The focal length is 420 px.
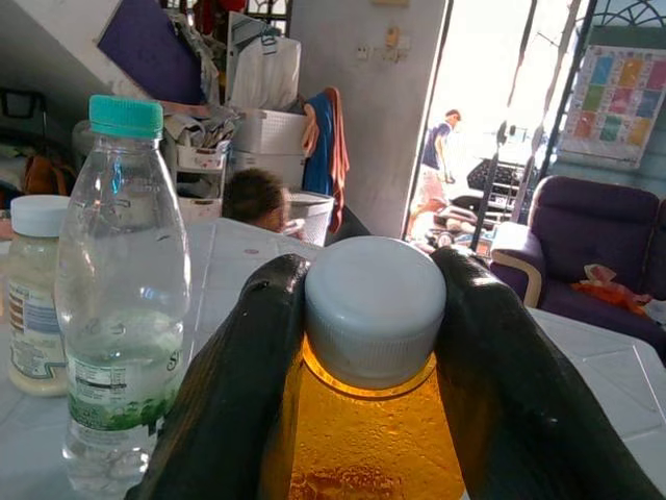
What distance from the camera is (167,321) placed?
0.21 meters

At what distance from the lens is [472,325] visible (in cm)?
6.8

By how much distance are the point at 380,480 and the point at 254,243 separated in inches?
24.06

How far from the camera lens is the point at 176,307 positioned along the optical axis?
21.3cm

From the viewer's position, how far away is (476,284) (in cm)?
7.4

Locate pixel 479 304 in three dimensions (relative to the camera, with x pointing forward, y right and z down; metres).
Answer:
(0.070, 0.024, 0.010)

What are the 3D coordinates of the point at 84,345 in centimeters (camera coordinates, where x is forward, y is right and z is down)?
(19.0, -11.3, 4.5)

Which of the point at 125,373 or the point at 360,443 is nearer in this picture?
the point at 360,443

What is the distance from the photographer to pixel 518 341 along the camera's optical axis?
0.06 meters

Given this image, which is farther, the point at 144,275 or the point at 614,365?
the point at 614,365

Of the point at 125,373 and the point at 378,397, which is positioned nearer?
the point at 378,397

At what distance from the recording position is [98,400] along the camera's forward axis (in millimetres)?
197

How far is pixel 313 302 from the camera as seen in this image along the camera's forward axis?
0.256ft

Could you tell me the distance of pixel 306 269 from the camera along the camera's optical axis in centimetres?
8.7

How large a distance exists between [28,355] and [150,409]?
0.395 feet

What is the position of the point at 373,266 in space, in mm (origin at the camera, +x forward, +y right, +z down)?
(83, 8, 4)

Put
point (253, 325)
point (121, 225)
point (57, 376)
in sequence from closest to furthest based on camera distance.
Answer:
1. point (253, 325)
2. point (121, 225)
3. point (57, 376)

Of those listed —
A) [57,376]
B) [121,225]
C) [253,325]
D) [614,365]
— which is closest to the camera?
[253,325]

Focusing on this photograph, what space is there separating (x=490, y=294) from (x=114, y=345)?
17.9 cm

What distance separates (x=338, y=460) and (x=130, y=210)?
0.479 feet

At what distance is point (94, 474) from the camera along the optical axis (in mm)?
211

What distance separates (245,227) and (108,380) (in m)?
0.59

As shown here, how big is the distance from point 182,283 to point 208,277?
0.31 m
